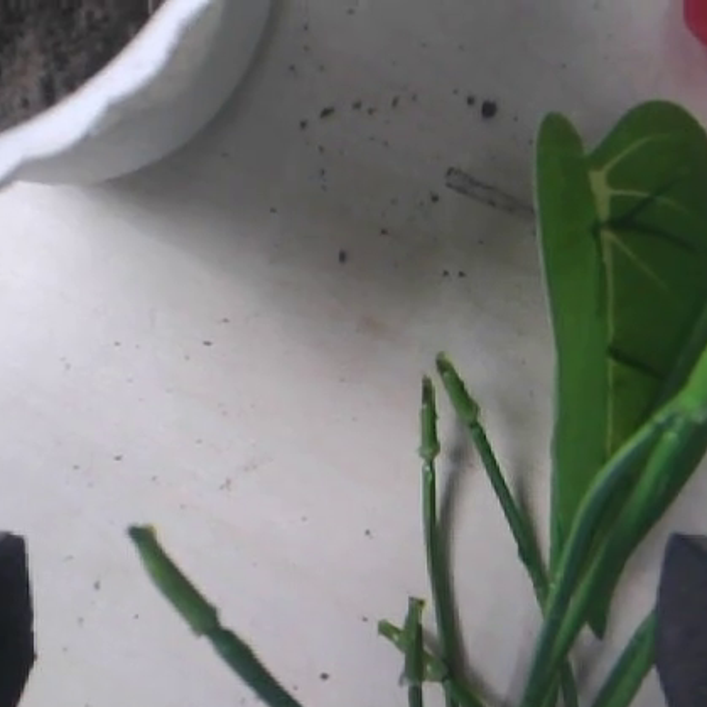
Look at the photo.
> Bucketing x into two bins where bin 0 is the right half, which does the green leaf at <633, 211> fall in, column 0 or column 1?
column 0
> If the robot turned its wrist camera as little as possible so that the green leaf at <633, 211> just slipped out of view, would it turn right or left?
left
